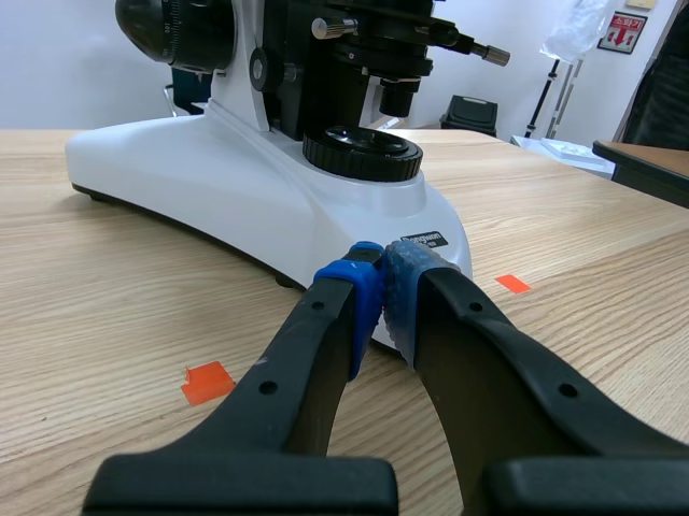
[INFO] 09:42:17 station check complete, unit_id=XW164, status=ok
(1) Say how much deeper pixel <571, 84> sits than pixel <54, 148>. Give it in cm. A rough figure will do. Tell me briefly.
Solution: by 190 cm
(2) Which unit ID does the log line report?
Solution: The log line reports unit ID XW164.
(3) Depth reading at the black cylinder seen at <396, 95> (cm)? A rough figure will do. Answer in a sentence.
Solution: Its depth is about 22 cm.
(4) Estimate the distance that separates the black cylinder seen at <396, 95> and pixel <573, 249>. Give it in cm. A rough figure will do. Tell me briefly.
Solution: Around 24 cm.
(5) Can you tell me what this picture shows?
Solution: A black gripper with blue-wrapped tips is held in front of a white and black microscope on a light wood-grain table marked with orange-red patches.
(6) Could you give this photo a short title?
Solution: Gripper in front of a microscope
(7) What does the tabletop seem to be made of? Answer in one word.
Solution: Wood
